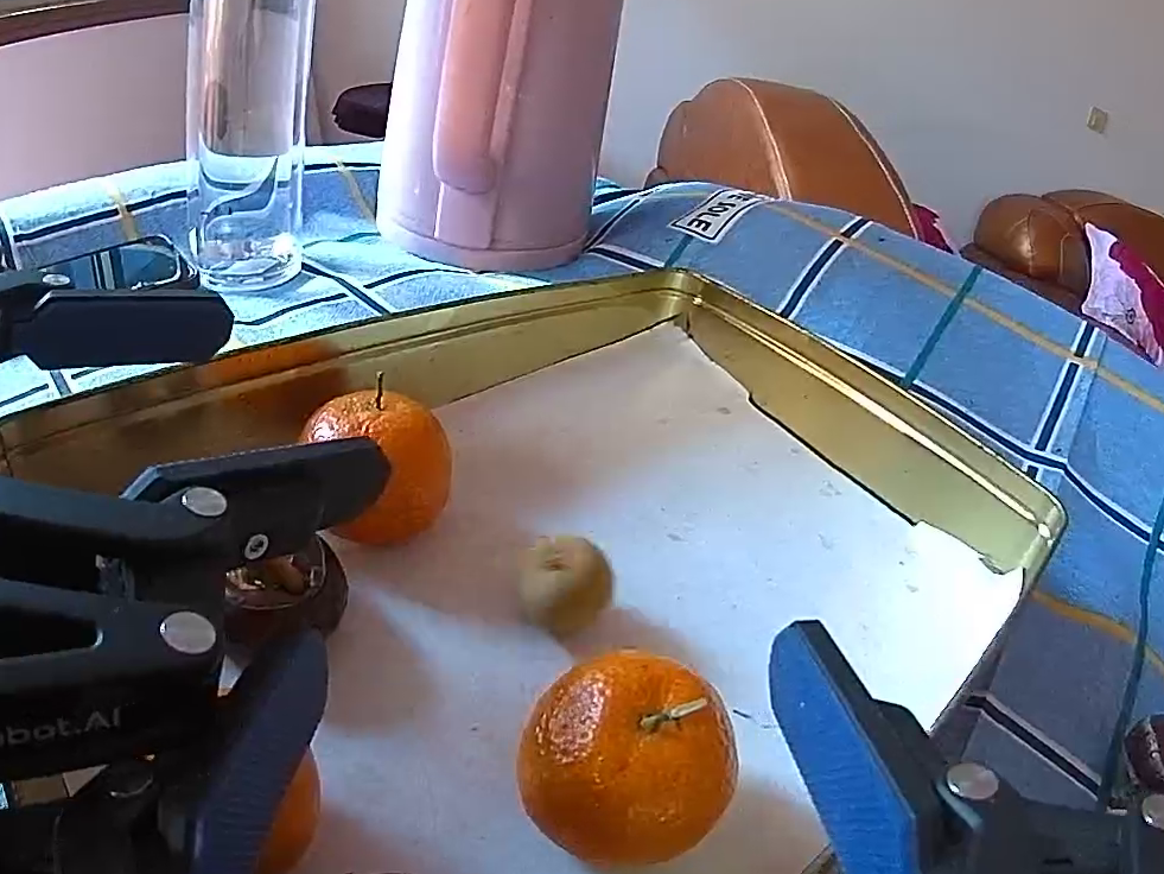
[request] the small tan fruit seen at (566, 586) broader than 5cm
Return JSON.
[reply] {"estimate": false}
